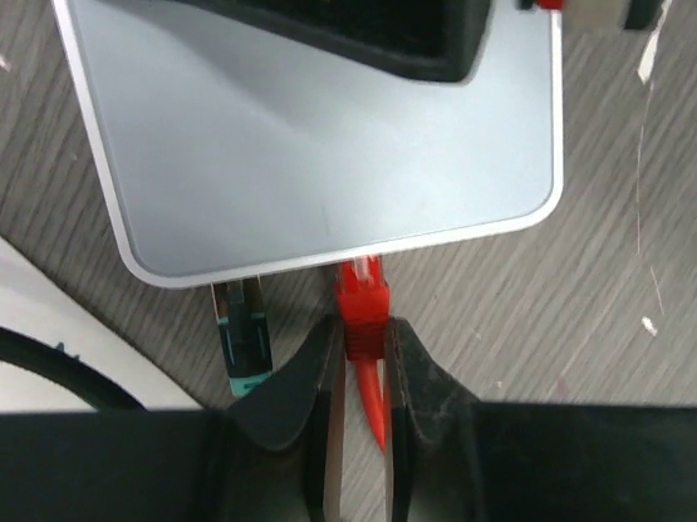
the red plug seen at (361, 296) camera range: 14 cm.
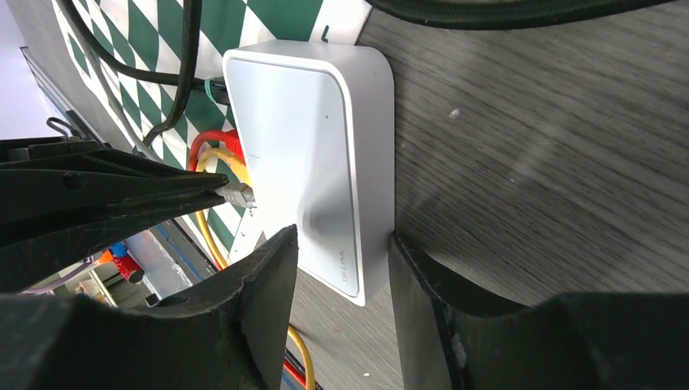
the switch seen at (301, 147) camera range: 13 cm.
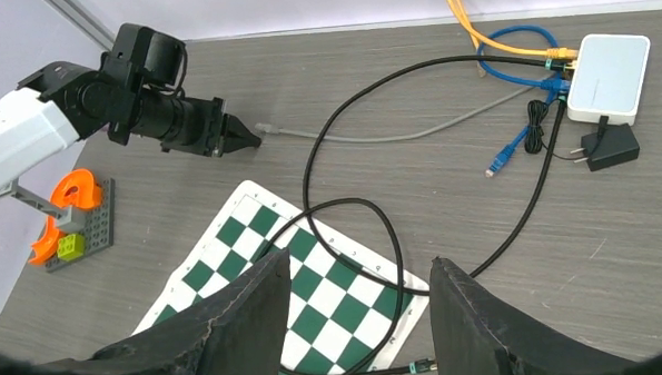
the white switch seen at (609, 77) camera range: 51 cm.
